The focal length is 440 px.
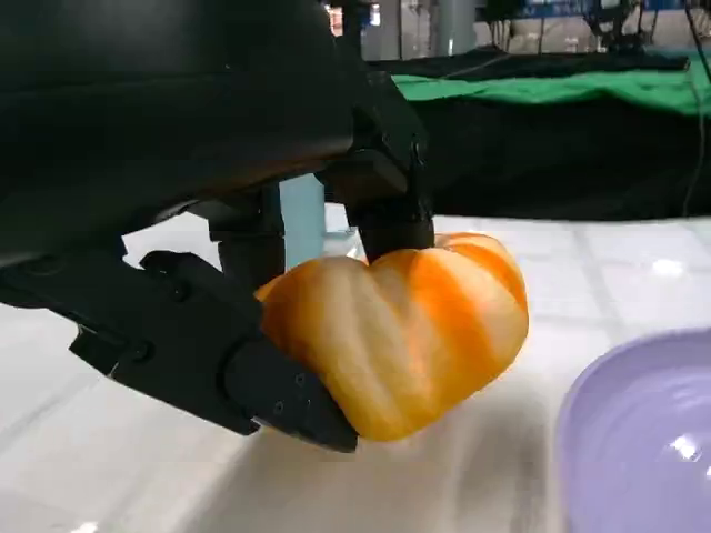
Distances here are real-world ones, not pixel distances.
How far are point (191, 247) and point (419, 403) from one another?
0.334 meters

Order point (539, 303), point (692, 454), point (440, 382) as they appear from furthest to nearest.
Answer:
point (539, 303), point (692, 454), point (440, 382)

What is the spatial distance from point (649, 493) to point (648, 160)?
516 millimetres

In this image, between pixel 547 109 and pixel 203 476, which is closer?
pixel 203 476

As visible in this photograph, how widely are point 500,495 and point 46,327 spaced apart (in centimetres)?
28.8

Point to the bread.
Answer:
(406,332)

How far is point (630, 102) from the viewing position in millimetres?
536

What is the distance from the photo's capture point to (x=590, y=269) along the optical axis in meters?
0.312

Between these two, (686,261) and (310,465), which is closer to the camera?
(310,465)

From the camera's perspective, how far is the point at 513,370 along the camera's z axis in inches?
8.54

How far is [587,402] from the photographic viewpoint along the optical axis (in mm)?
174

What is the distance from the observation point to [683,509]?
0.145 m

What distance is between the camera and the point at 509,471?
164 mm

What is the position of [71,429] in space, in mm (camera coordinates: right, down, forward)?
(-132, 74, 197)

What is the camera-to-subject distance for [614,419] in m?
0.174

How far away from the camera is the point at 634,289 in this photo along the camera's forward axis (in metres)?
0.282

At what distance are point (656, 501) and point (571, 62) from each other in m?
0.871

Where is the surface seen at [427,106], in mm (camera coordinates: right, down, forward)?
(91, -225, 604)
